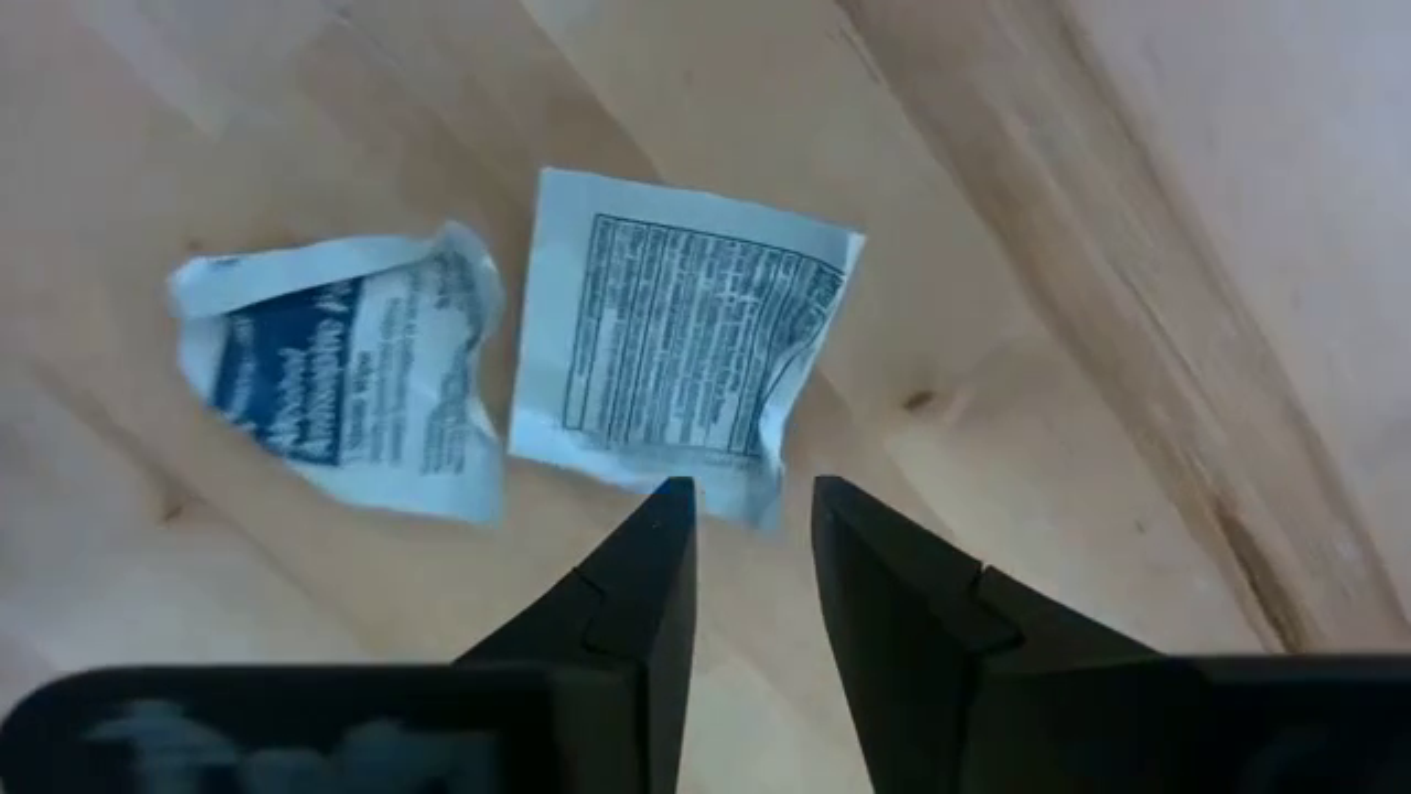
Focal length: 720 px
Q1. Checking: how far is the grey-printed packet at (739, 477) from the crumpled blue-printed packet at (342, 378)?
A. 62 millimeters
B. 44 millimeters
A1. A

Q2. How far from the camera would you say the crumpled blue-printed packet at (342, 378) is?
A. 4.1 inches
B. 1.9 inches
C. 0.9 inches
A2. A

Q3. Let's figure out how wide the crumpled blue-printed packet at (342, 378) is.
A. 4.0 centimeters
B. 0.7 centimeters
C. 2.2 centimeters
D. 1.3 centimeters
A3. A

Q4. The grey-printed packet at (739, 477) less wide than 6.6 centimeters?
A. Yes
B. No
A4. A

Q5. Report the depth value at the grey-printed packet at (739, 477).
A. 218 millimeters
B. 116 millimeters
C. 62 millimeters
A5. B

